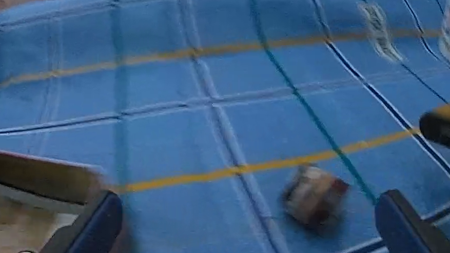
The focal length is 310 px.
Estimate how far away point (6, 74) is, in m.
0.277
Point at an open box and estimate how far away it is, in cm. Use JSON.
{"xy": [16, 164], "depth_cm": 15.1}
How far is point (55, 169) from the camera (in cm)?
14.6
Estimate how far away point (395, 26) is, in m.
0.376
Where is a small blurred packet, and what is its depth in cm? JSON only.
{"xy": [314, 194], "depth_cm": 16.2}
